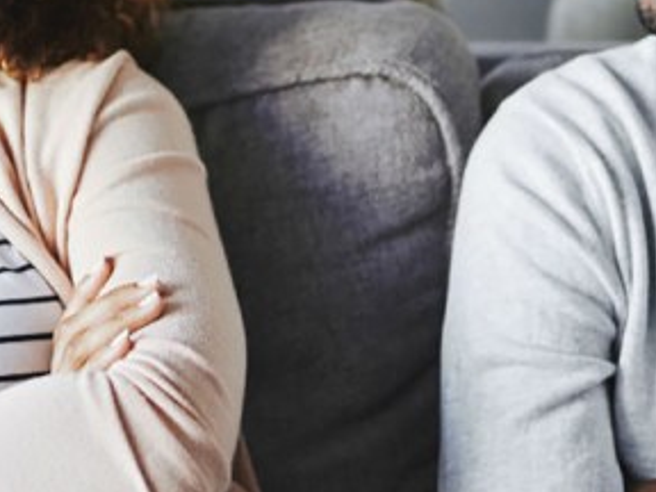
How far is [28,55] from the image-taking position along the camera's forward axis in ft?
5.18

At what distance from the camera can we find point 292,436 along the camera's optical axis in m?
1.63

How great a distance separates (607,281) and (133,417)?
348 millimetres

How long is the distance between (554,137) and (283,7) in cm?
33

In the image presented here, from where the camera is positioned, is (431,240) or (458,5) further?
(458,5)

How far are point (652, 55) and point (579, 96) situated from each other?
0.08 metres

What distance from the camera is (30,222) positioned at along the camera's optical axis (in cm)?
147

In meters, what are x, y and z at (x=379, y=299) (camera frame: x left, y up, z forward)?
(-0.04, -0.04, 1.63)

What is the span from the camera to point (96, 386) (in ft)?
4.38

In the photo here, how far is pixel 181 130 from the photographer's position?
5.07ft

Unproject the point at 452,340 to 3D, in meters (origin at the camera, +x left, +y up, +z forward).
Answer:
(-0.09, -0.07, 1.50)

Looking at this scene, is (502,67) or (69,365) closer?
(69,365)

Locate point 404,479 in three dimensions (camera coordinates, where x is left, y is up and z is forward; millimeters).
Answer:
(-60, -183, 1639)

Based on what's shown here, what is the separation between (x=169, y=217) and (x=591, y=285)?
0.97ft

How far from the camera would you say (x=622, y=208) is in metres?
1.46

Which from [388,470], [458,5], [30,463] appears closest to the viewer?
[30,463]

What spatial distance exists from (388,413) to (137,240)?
12.2 inches

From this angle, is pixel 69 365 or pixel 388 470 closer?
pixel 69 365

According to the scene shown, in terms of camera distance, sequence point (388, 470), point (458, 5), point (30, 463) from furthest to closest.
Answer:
point (458, 5) > point (388, 470) > point (30, 463)

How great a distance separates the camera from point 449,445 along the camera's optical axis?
4.87 feet

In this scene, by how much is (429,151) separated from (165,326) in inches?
13.8

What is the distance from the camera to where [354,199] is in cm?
164

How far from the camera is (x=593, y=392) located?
143 cm
